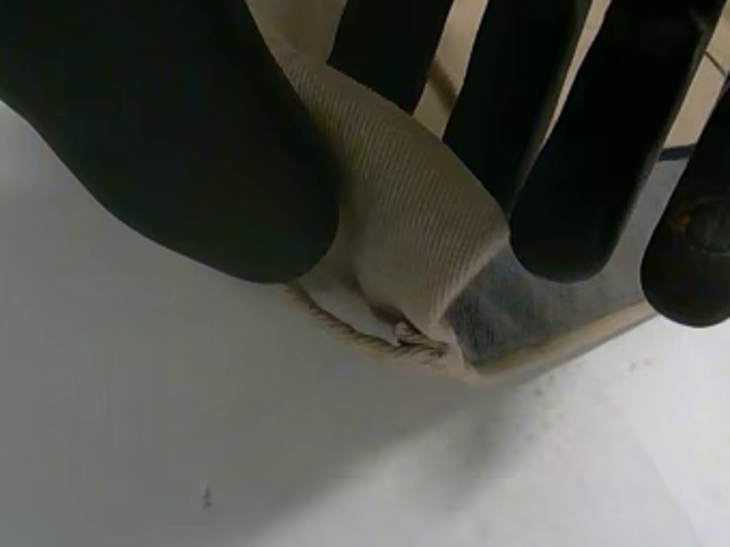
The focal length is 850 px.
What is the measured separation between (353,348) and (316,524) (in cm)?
3.4

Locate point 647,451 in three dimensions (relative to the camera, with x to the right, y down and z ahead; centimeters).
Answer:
(6.4, 4.1, 18.7)

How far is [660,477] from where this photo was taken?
0.184m

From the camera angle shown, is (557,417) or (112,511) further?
(557,417)

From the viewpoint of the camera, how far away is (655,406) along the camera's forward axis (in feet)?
0.651

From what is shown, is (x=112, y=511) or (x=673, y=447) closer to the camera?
(x=112, y=511)

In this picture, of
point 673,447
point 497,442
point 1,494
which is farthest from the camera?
point 673,447

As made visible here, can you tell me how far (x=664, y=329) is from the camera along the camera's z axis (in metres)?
0.221

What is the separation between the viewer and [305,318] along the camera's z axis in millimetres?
150

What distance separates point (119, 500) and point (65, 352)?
2.3 cm

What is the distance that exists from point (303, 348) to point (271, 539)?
0.113ft

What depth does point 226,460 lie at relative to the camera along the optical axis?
0.128 metres

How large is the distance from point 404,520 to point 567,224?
0.056 m

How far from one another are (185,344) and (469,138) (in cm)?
5.7

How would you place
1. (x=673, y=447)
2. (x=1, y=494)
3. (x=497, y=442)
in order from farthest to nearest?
(x=673, y=447), (x=497, y=442), (x=1, y=494)

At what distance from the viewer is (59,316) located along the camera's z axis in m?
0.126

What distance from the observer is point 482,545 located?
0.146 m

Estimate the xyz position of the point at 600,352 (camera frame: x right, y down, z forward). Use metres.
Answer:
(0.056, 0.019, 0.197)

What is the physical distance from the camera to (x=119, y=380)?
125 mm

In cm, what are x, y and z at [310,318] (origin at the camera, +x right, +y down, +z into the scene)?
(-0.9, 0.8, 15.1)

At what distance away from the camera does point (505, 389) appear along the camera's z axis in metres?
0.171

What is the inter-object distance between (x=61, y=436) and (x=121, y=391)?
0.036ft

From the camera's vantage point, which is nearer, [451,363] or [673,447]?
[451,363]
